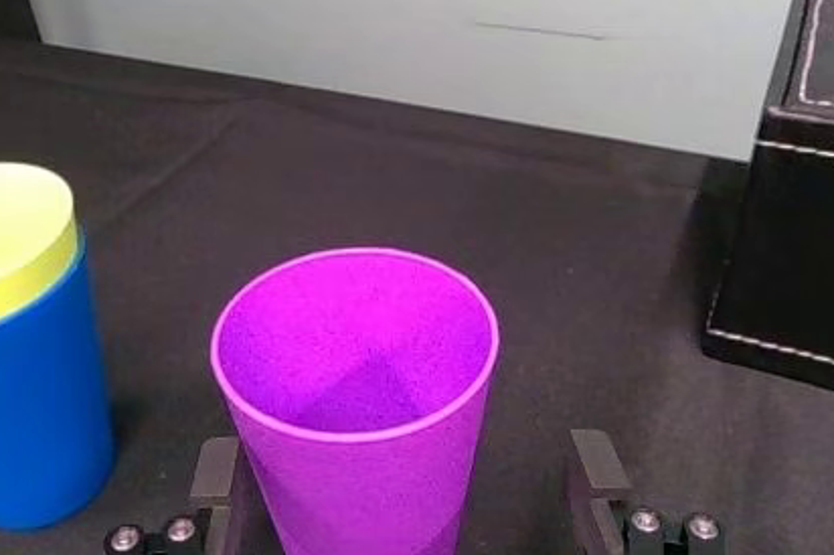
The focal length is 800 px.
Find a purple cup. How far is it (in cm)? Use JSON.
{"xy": [353, 355], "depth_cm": 21.8}
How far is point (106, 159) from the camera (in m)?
0.426
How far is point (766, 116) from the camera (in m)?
0.229
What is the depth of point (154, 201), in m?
0.387
